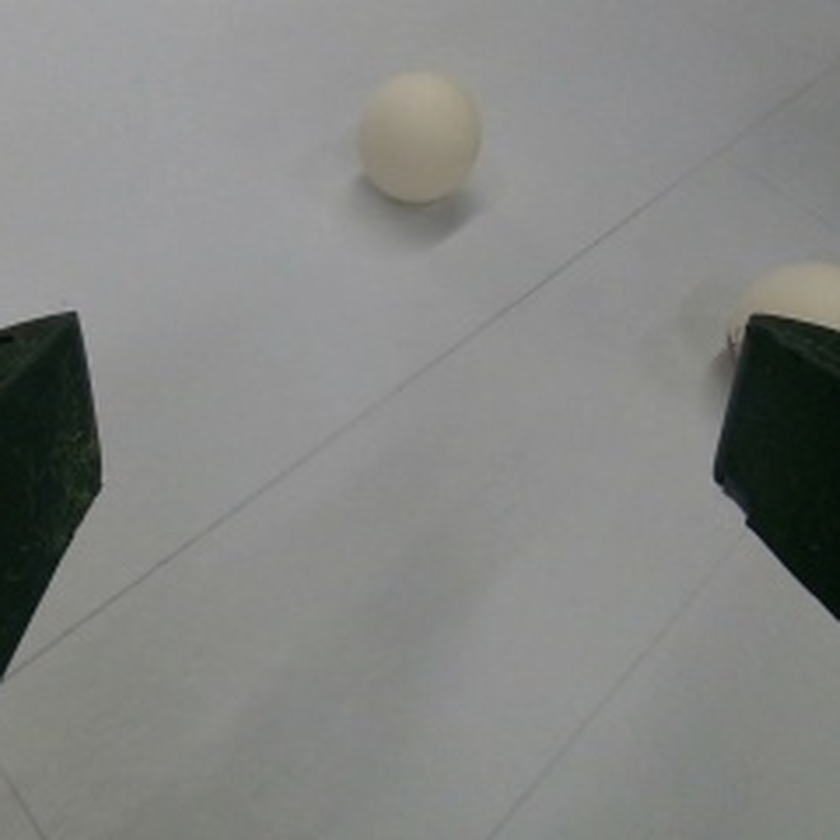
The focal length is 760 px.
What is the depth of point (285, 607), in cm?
17.7
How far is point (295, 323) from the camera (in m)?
0.23
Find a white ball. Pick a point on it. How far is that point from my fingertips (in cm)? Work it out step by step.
Where the fingertips would meet: at (393, 387), depth ~ 10.8 cm
White ball: at (418, 120), depth ~ 22.8 cm
Ahead = object depth - fingertip depth = 22.8 - 10.8 = 12.0 cm
Right of the fingertips ~ 1.3 cm
Down from the fingertips ~ -8.6 cm
Straight-line distance = sqrt(ahead**2 + right**2 + down**2) = sqrt(12.0**2 + 1.3**2 + (-8.6)**2) = 14.8 cm
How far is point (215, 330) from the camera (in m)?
0.22
